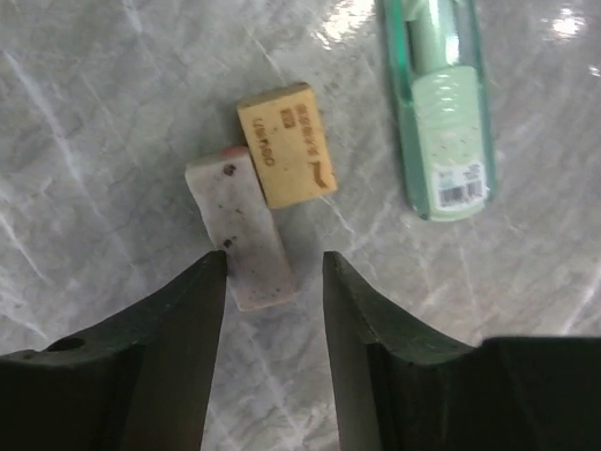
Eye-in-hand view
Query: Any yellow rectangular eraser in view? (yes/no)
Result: Yes.
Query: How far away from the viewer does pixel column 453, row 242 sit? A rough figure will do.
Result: 168 mm.
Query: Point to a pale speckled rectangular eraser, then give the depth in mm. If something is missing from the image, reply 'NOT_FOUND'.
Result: column 239, row 233, 142 mm
